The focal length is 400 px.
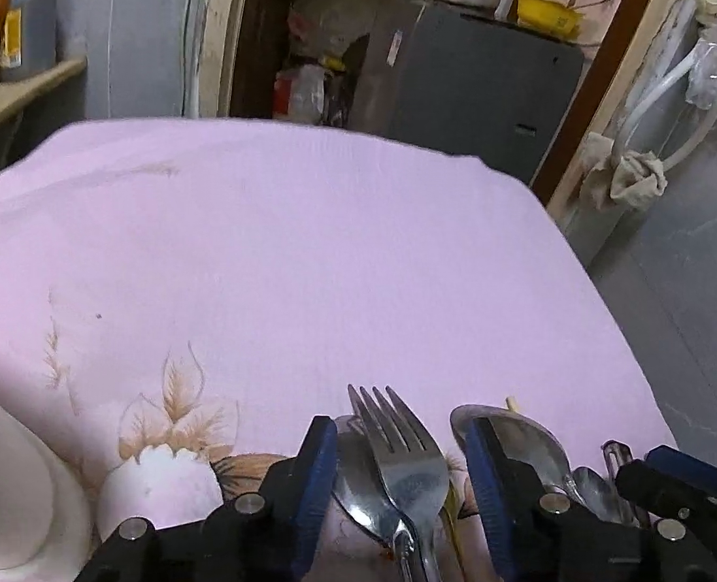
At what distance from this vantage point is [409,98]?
0.919 meters

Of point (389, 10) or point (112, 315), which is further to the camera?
point (389, 10)

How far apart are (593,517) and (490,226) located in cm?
24.5

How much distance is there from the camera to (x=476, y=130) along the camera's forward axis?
99.7 centimetres

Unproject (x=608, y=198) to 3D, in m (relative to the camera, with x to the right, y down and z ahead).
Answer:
(0.432, -0.174, 0.597)

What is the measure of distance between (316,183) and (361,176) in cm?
3.9

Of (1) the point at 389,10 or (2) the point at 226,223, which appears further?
(1) the point at 389,10

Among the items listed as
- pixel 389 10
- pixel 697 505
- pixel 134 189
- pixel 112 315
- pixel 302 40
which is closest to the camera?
pixel 697 505

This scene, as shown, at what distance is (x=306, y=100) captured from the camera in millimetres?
1396

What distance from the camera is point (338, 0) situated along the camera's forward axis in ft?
4.646

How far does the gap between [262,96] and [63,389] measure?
1392 millimetres

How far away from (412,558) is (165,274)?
0.162 m

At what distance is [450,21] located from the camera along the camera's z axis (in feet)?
2.553

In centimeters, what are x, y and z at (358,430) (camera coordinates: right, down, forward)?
(-0.1, 5.2, 14.3)

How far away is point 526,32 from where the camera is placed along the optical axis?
2.686 ft

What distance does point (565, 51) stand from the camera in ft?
2.746

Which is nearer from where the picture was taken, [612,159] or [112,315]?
[112,315]

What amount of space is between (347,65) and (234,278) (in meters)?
1.532

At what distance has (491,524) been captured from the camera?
77mm

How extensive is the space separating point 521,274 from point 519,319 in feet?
0.153

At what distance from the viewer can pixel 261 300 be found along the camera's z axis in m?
0.185

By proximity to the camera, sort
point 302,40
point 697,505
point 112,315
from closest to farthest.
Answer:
point 697,505, point 112,315, point 302,40

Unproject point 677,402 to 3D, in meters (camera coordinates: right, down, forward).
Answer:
(0.554, 0.186, 0.520)
